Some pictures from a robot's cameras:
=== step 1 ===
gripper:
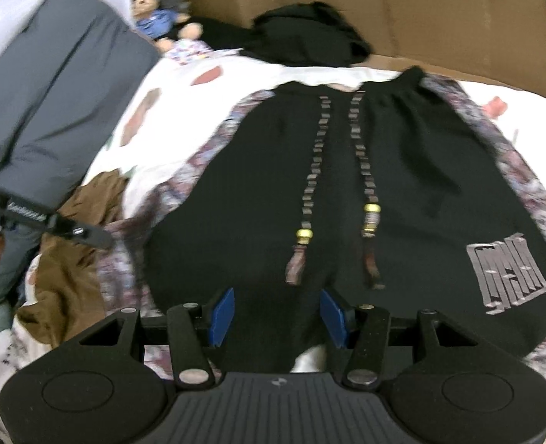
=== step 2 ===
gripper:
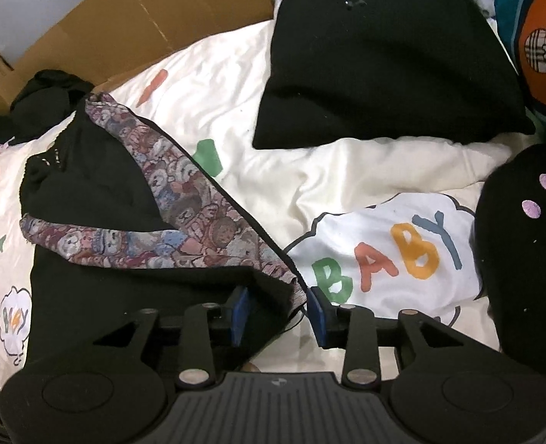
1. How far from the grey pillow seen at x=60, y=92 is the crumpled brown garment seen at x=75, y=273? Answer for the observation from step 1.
Going straight from the crumpled brown garment seen at x=75, y=273 to the grey pillow seen at x=60, y=92 covers 16.9 in.
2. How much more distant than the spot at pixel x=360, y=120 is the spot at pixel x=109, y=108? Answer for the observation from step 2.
Subtracting the depth of the spot at pixel x=360, y=120 from that of the spot at pixel x=109, y=108 gives 4.5 in.
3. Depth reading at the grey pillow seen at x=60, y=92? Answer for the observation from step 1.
From where the picture was taken, the grey pillow seen at x=60, y=92 is about 19.0 in away.
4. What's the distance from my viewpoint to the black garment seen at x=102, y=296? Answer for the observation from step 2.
The estimated depth of the black garment seen at x=102, y=296 from the camera is 10.5 in.
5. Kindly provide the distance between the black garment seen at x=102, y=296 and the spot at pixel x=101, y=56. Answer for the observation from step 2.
A straight line from the black garment seen at x=102, y=296 to the spot at pixel x=101, y=56 would be 21.6 in long.
